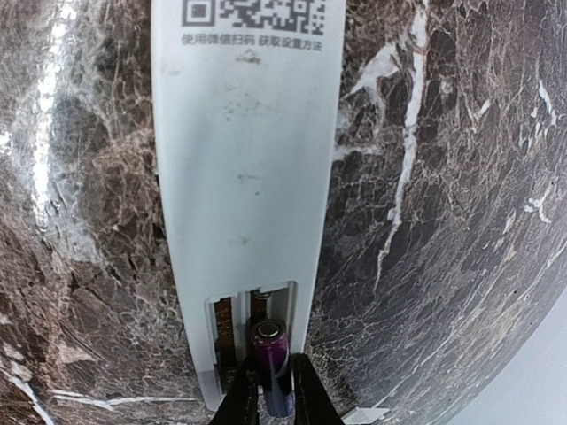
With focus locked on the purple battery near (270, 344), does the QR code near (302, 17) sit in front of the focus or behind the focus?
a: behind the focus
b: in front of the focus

b

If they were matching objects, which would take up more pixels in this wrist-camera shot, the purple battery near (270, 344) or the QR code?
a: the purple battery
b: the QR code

b

